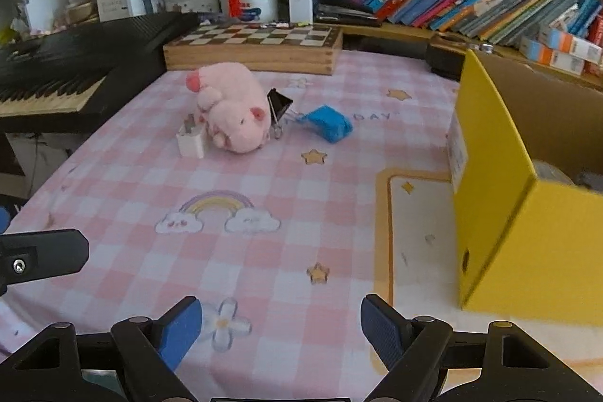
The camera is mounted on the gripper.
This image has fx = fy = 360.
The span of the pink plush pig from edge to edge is 7.1 cm.
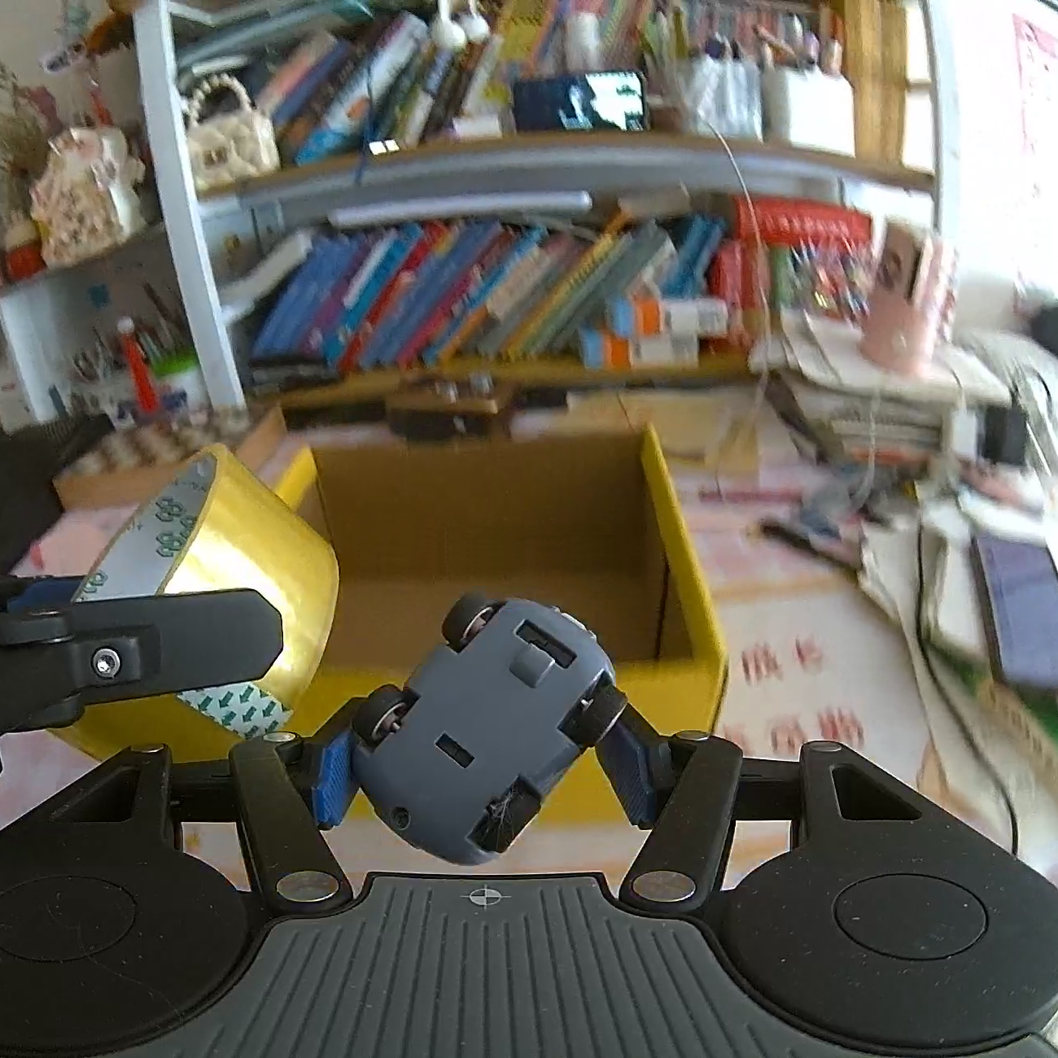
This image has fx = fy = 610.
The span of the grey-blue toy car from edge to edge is 3.5 cm.
